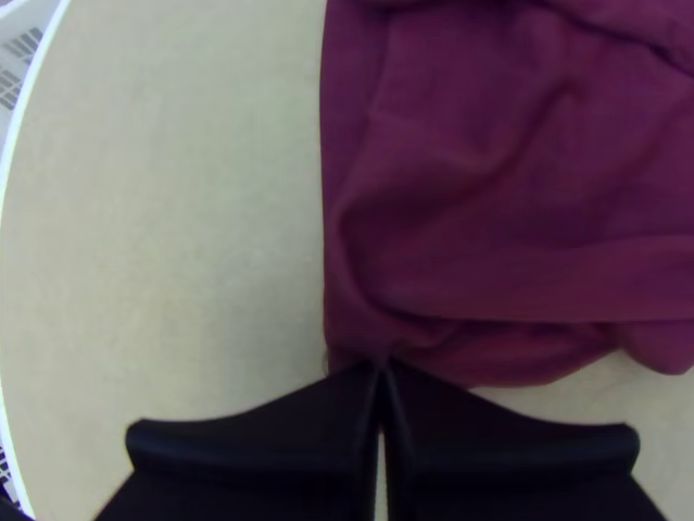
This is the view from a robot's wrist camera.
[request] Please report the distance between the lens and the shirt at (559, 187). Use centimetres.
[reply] 12.2 cm
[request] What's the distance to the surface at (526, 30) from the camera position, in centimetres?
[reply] 11.5 cm
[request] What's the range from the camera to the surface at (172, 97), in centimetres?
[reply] 14.0 cm
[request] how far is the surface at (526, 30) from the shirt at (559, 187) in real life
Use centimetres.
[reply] 6.5 cm
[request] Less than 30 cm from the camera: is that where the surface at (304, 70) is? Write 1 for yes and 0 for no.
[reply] 1
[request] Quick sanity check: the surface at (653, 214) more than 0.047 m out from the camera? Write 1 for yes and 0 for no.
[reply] 1
